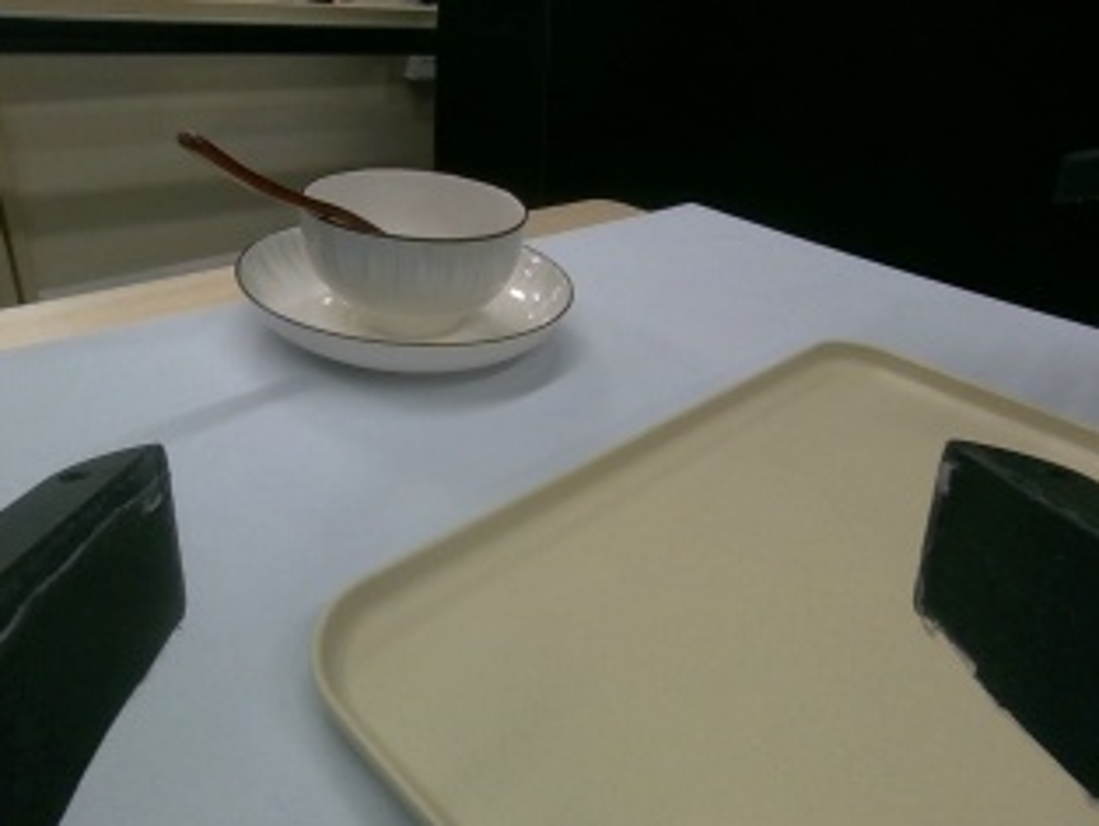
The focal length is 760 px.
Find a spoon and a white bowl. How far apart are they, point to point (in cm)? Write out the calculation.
Spoon: at (190, 138), depth ≈ 28.2 cm
White bowl: at (418, 274), depth ≈ 35.0 cm
Offset in the image plane ≈ 8.9 cm
Depth offset = 35.0 − 28.2 = 6.8 cm
Straight-line distance = √(offset in the image plane² + depth offset²) = √(8.9² + 6.8²) = 11.2 cm
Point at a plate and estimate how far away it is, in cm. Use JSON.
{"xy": [547, 299], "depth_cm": 42.7}
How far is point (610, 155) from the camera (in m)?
1.527
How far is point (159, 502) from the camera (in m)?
0.081
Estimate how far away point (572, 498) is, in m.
0.296
